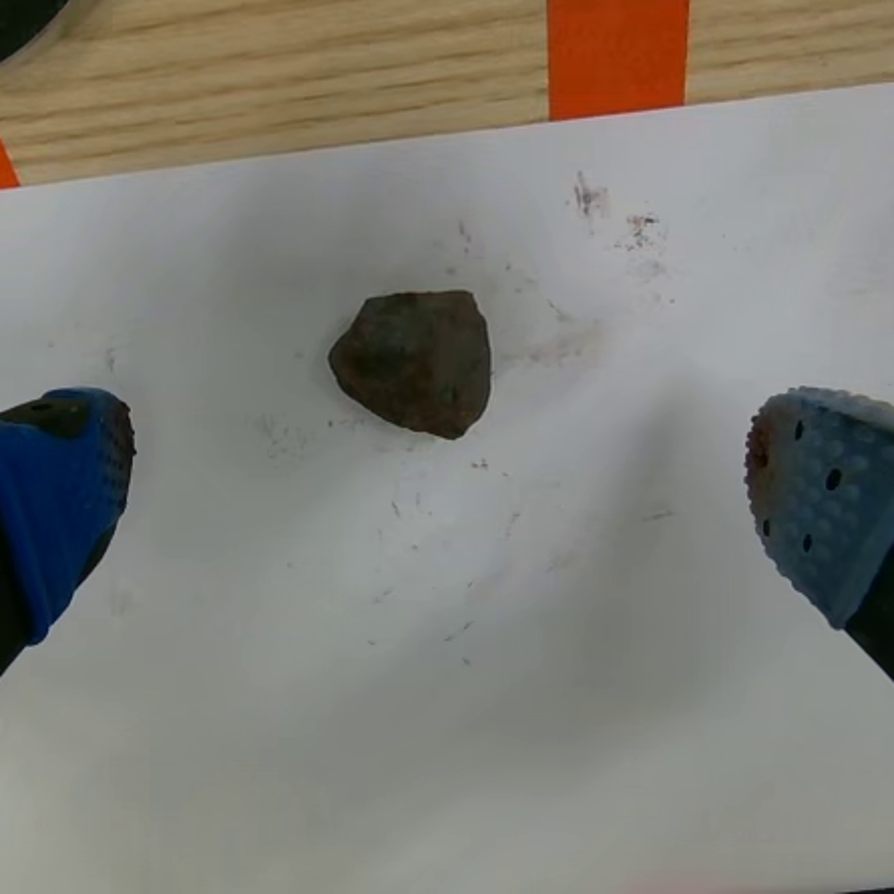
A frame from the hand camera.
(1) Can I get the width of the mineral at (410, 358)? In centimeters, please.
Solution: Roughly 2.6 centimeters.
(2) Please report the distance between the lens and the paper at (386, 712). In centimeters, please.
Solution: Looks like 17.7 centimeters.
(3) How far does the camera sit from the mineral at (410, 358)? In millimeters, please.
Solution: Roughly 118 millimeters from the viewpoint.
